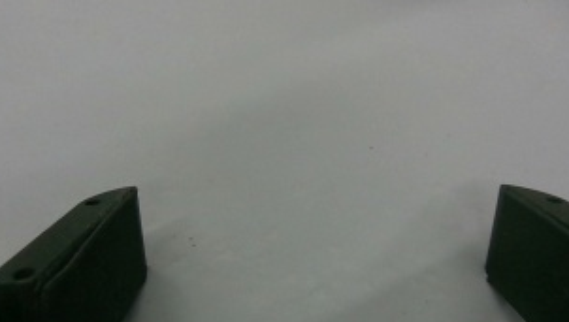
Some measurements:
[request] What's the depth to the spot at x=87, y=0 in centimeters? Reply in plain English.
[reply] I'd say 15.2 cm.
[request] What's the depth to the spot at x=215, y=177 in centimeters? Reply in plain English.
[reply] I'd say 11.3 cm.
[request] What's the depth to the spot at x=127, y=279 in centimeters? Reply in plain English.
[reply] I'd say 8.1 cm.
